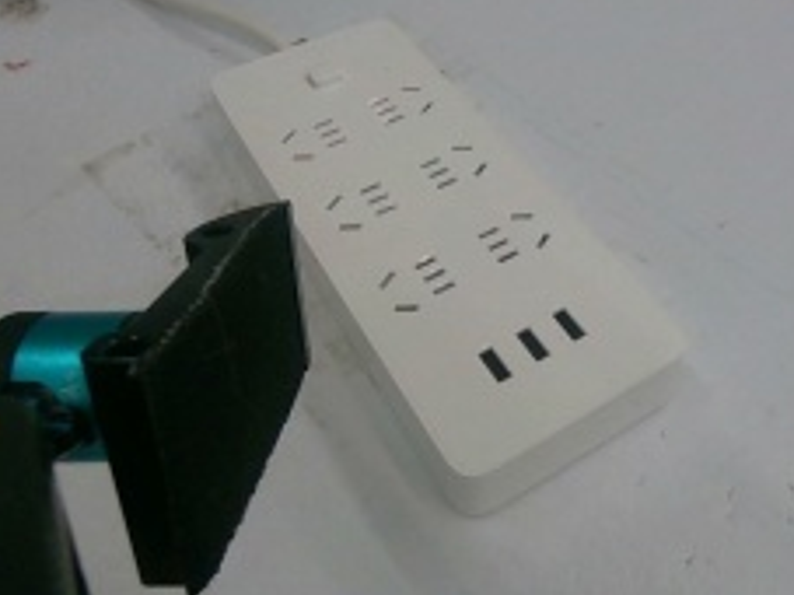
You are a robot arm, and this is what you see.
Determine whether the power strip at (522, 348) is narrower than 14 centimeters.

yes

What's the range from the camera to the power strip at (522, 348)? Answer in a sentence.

The z-distance from the camera to the power strip at (522, 348) is 23.2 centimeters.

